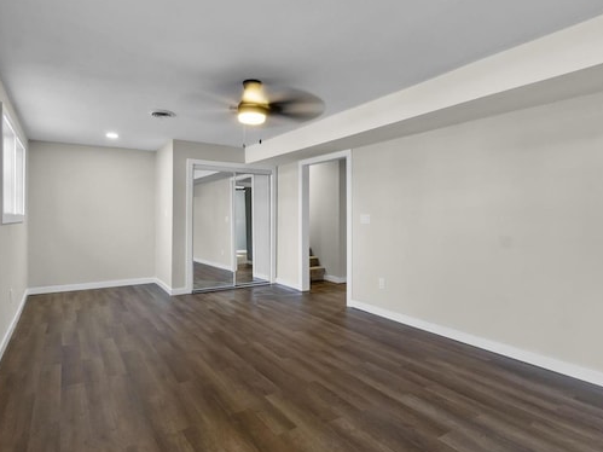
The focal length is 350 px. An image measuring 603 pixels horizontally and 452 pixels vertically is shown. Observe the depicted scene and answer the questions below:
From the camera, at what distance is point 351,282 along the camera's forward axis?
495cm

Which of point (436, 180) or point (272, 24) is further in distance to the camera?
point (436, 180)

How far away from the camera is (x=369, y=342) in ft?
11.7

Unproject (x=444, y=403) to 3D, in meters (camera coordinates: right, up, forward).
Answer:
(0.94, -1.18, 2.44)

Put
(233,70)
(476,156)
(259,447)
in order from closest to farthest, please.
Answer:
(259,447) → (233,70) → (476,156)

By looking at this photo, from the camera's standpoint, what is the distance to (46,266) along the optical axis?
5.32 meters

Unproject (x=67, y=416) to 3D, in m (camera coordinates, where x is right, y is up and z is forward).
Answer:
(-1.47, -1.19, 2.08)

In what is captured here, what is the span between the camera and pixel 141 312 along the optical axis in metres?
4.39

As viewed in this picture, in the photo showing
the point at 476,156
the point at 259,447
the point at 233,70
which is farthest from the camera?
the point at 476,156

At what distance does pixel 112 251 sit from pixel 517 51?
20.0 feet

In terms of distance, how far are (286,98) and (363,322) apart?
8.80ft

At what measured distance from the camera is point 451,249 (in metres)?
3.79

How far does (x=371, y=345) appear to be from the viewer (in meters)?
3.49

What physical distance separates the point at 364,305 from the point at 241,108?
302 centimetres

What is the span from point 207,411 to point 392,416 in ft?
3.82

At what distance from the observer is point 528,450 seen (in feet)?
6.52

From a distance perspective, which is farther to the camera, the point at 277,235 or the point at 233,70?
the point at 277,235

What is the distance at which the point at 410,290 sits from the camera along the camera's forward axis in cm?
419

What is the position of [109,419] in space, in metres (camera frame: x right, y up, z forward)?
(-1.18, -1.19, 2.07)

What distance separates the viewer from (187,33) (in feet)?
7.43

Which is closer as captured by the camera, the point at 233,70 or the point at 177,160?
the point at 233,70

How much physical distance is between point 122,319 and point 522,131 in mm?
4600

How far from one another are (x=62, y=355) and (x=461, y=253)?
392 cm
